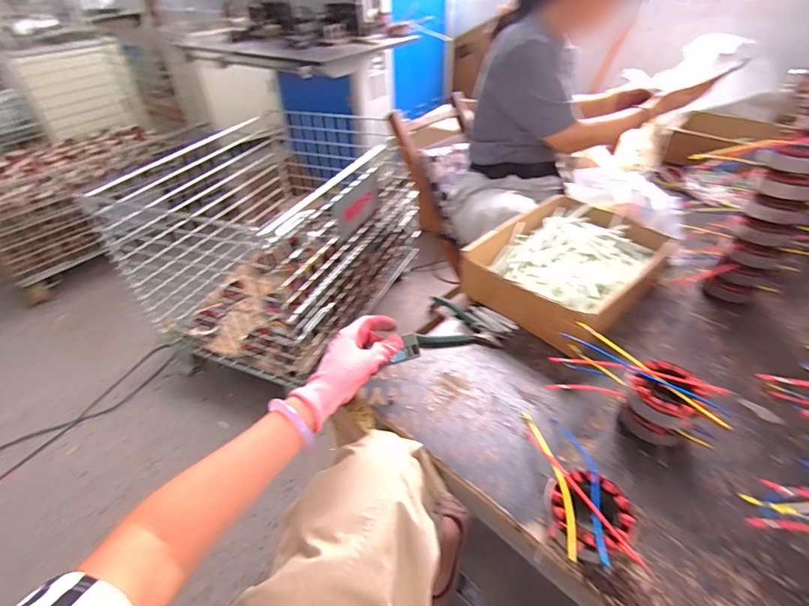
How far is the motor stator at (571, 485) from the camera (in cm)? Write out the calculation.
Edge pixels: (521, 413), (647, 570)
Real size ≈ 23.2 cm
Apparent size = sqrt((647 - 521)^2 + (570 - 413)^2) = 201 px
Focal length ≈ 420 px
Distance = focal length * real size / apparent size = 420 * 23.2 / 201 = 48.5 cm
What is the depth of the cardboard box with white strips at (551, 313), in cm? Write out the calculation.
Edge pixels: (495, 229), (632, 309)
Real size ≈ 28.7 cm
Apparent size = sqrt((632 - 495)^2 + (309 - 229)^2) = 159 px
Distance = focal length * real size / apparent size = 420 * 28.7 / 159 = 75.8 cm
